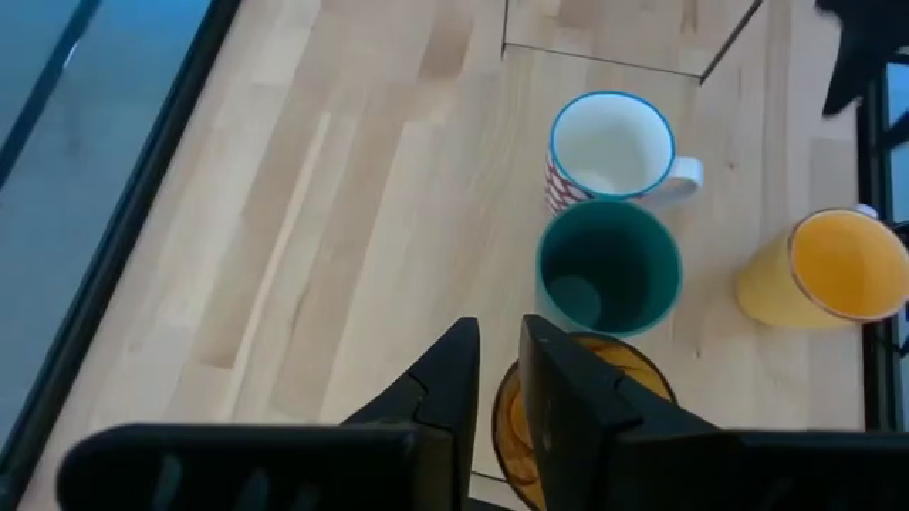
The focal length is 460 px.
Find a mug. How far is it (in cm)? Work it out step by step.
Position in the image: (825, 278)
Edge pixels: (816, 212), (827, 326)
Span in the image = √((827 − 816)² + (326 − 212)²) = 115 px
Physical span ≈ 8.7 cm
Depth = focal length × physical span / span in the image = 460 × 8.7 / 115 = 34.8 cm
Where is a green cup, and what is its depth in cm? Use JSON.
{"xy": [607, 253], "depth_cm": 34.9}
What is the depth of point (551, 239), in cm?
29.6
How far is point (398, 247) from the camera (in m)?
0.46
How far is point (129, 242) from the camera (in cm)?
46.9
